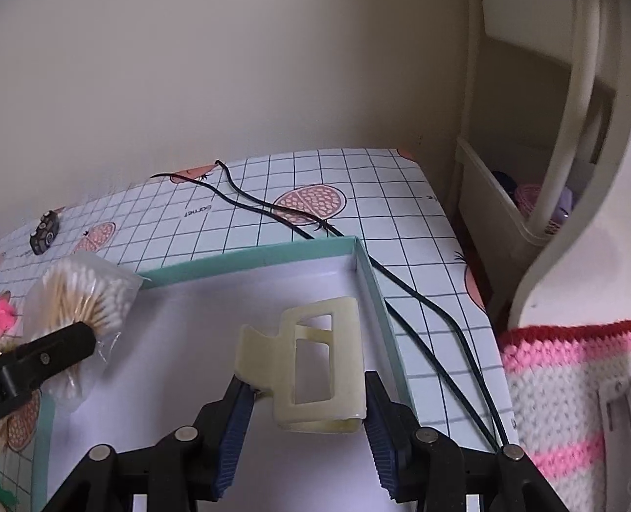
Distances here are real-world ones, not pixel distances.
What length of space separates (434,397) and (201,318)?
0.161 m

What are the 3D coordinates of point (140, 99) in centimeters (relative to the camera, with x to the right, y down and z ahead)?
(-23.5, -22.7, 32.5)

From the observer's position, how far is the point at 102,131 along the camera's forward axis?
0.344 m

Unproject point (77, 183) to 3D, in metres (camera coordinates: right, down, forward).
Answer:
(-0.406, -0.145, 0.392)

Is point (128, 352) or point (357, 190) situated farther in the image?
point (357, 190)

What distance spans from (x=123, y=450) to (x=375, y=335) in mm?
176

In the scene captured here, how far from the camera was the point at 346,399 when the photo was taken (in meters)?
0.091

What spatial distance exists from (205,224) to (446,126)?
0.338m

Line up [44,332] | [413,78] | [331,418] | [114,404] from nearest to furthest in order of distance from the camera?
[331,418] → [44,332] → [114,404] → [413,78]

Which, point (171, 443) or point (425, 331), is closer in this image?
point (171, 443)

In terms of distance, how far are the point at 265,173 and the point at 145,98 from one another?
21.7cm

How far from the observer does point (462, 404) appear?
14.4 cm

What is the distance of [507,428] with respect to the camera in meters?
0.127

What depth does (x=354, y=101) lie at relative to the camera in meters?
0.353

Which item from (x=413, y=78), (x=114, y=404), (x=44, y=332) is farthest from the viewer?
(x=413, y=78)

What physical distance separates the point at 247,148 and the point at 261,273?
9.92 inches

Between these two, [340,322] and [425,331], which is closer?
[340,322]

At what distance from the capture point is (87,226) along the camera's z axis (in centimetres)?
31.9

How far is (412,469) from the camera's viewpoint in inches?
2.44

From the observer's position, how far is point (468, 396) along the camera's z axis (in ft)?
0.479

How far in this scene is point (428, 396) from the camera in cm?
15.0

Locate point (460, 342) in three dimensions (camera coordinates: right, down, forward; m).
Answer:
(0.094, 0.053, 0.172)

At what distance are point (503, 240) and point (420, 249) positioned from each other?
12.2cm
